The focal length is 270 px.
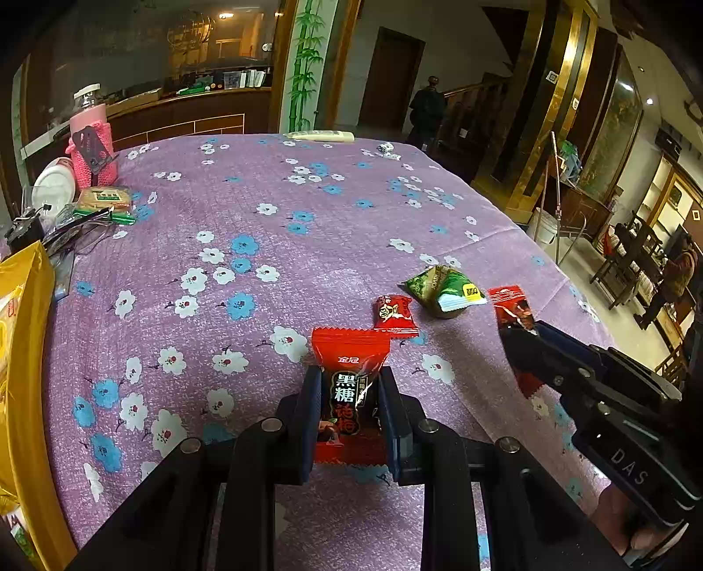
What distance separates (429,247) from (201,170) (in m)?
0.332

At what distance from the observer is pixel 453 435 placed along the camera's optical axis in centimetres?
7.2

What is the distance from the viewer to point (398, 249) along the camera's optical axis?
26.6cm

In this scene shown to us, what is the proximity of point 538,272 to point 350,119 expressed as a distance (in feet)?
15.386

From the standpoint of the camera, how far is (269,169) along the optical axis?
1.129ft

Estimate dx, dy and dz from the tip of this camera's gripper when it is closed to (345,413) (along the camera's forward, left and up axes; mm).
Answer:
(-22, 1, -13)

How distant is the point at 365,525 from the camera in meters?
0.102

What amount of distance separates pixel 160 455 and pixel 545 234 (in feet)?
8.264

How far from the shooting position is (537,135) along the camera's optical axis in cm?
125.0

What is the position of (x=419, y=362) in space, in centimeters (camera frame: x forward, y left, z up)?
(17.7, -5.0, -4.0)

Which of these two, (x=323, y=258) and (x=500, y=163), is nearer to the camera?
(x=323, y=258)

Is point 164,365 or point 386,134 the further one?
point 386,134

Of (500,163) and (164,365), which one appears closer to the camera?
(164,365)

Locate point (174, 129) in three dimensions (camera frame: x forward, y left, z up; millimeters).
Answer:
(711, 657, 661)

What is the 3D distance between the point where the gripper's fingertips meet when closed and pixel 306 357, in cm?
4.2

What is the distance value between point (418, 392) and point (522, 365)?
6.8cm

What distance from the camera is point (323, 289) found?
208mm

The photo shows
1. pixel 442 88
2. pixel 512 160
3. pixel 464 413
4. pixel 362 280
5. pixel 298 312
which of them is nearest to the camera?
pixel 464 413

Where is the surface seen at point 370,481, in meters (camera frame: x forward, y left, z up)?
(0.120, -0.012, -0.094)

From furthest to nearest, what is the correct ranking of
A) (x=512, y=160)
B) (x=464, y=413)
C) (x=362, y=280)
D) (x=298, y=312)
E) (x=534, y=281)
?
(x=512, y=160) → (x=534, y=281) → (x=362, y=280) → (x=298, y=312) → (x=464, y=413)

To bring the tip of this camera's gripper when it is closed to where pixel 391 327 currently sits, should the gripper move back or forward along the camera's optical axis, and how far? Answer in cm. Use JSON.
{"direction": "forward", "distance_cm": 5.0}

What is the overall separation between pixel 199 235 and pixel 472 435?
0.278m

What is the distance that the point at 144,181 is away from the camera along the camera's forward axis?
0.283 m

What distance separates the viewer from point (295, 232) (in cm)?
25.4

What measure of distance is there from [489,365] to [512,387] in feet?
0.088

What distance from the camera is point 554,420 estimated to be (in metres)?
0.154

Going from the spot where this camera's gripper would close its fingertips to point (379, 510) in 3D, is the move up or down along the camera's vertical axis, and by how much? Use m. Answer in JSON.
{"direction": "down", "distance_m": 0.073}
